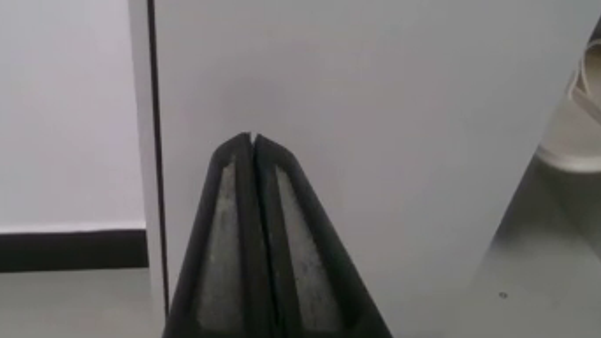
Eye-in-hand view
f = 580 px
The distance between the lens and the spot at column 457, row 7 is 11 inches.
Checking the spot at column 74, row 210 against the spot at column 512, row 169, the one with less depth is the spot at column 512, row 169.
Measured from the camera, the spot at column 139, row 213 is 27 inches away.
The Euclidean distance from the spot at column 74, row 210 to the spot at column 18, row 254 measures 4 inches.
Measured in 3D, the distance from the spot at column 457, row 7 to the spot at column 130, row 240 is 21 inches.
